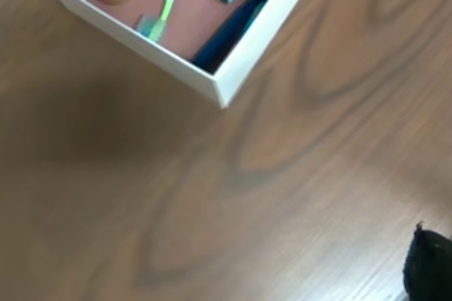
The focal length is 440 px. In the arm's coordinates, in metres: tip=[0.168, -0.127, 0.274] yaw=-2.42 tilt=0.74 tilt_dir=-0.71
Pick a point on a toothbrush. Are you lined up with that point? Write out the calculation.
Toothbrush: at (151, 22)
Where the gripper would land, going straight down: (230, 231)
Error right in the picture ≈ -0.072 m
Error up in the picture ≈ 0.194 m
Picture right, in the arm's axes = (cos(yaw), sin(yaw)) = (cos(-2.42), sin(-2.42)) = (-0.751, -0.661)
Picture up, in the arm's axes = (-sin(yaw), cos(yaw)) = (0.661, -0.751)
Move = error right * picture right + error up * picture up = -0.072 * (-0.751, -0.661) + 0.194 * (0.661, -0.751) = (0.182, -0.098) m
Goal = tip + move = (0.168, -0.127) + (0.182, -0.098) = (0.350, -0.225) m
Distance to move = sqrt(0.182^2 + (-0.098)^2) = 0.207 m
Lined up (within 0.02 m)? 0.207 >= 0.02, so no
